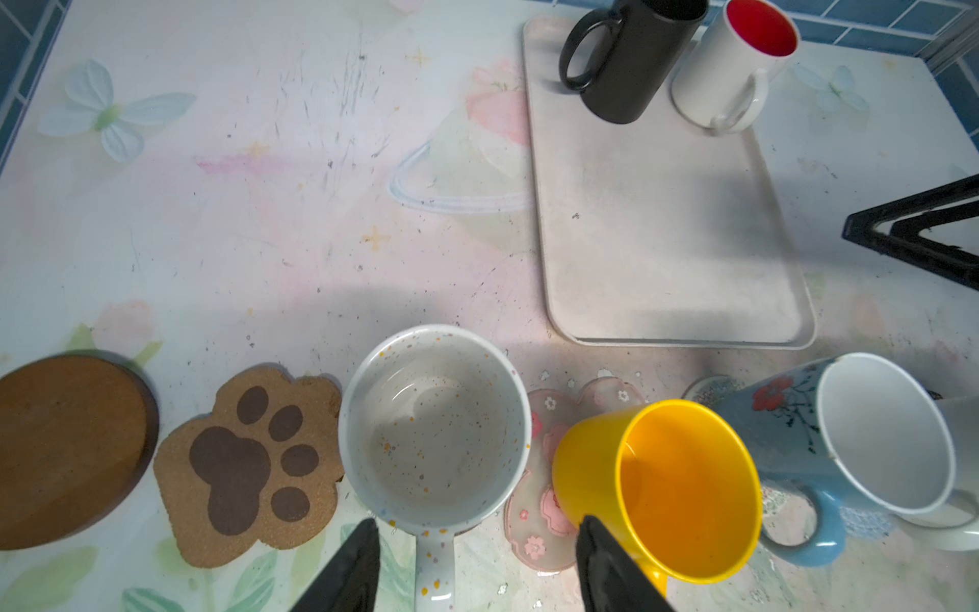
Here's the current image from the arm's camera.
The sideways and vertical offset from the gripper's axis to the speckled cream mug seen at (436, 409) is 26 mm left and 70 mm down.
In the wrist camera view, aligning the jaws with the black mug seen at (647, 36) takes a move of 158 mm right and 171 mm up.
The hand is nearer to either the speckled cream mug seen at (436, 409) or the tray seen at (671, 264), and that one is the speckled cream mug.
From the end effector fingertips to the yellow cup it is 198 mm.
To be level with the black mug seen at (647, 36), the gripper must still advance 322 mm.
